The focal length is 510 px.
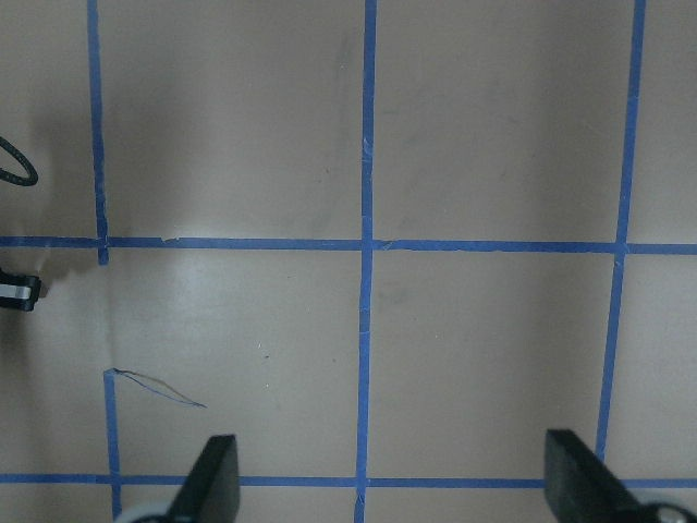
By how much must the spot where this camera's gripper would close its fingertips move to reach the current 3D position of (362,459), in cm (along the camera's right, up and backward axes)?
(0.0, -14.0, -34.6)

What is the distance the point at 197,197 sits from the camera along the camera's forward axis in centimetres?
46.6

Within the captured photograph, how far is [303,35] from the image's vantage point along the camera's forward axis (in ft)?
1.46

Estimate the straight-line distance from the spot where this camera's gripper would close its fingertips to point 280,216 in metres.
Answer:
0.33

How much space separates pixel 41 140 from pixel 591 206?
1.663 ft

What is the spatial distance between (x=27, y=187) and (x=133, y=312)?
0.484ft

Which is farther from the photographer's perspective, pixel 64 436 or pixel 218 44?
pixel 64 436

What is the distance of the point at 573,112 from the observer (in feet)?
1.50

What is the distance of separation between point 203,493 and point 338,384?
38.6 cm

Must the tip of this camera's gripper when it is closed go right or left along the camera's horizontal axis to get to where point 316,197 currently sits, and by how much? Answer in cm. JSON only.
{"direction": "left", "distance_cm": 4.3}

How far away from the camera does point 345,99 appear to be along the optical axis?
1.488 feet

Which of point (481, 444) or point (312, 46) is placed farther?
point (481, 444)

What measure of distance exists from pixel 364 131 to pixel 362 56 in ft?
0.21

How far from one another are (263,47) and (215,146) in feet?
0.32

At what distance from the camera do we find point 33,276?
0.47m

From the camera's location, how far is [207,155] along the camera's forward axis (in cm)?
46.0

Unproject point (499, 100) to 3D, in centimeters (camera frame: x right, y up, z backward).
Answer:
(13.3, 14.4, -45.5)

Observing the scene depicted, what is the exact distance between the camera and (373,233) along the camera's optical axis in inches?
18.58

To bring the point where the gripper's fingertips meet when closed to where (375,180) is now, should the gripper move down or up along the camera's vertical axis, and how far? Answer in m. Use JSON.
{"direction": "up", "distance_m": 0.132}

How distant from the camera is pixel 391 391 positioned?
0.49 m

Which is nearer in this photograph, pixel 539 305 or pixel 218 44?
pixel 218 44

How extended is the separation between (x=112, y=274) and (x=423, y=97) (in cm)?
33.0

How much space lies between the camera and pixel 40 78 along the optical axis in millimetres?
449

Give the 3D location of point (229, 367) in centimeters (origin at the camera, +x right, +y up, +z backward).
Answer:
(-11.8, -10.3, -49.1)

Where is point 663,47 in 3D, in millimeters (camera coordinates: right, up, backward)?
(279, 191, -448)
